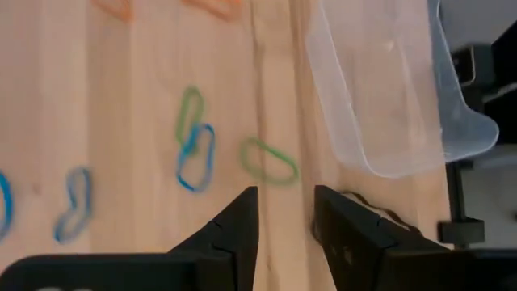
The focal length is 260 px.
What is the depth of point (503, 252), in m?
0.035
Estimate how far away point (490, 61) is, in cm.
28.1
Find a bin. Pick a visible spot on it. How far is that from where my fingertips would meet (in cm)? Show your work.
Where the fingertips would meet: at (285, 193), depth ≈ 11.0 cm
Bin: at (388, 81), depth ≈ 31.8 cm
Ahead = object depth - fingertip depth = 31.8 - 11.0 = 20.8 cm
Right of the fingertips ≈ 14.6 cm
Down from the fingertips ≈ -10.1 cm
Distance = sqrt(ahead^2 + right^2 + down^2) = sqrt(20.8^2 + 14.6^2 + (-10.1)^2) = 27.3 cm
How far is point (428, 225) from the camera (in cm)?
31.1
